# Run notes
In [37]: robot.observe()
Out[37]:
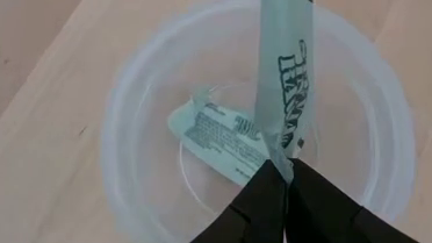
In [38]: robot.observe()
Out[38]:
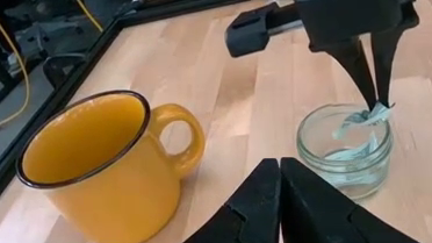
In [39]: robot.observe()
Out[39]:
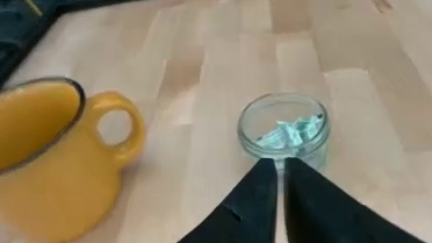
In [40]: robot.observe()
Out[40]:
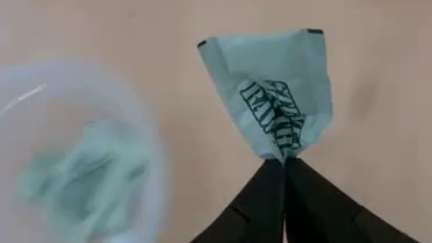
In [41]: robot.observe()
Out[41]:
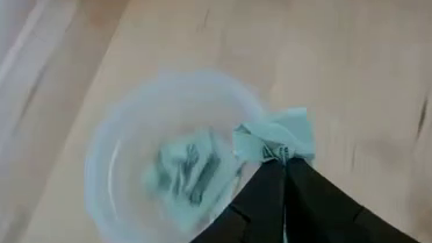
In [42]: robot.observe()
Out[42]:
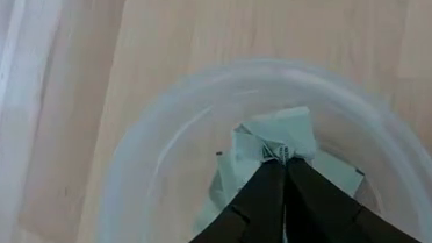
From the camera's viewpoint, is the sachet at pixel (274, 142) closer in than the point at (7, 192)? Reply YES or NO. YES
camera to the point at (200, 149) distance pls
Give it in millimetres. 180
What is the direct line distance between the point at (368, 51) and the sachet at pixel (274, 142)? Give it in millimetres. 66
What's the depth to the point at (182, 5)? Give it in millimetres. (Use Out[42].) 196
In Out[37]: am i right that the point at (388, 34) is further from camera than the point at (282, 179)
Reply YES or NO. YES
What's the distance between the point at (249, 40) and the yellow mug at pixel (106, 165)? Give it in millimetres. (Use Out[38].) 136
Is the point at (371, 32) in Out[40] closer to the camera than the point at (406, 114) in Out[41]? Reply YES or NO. YES
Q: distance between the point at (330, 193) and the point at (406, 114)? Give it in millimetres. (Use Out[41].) 193
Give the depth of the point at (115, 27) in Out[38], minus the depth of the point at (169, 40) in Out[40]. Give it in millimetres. 543
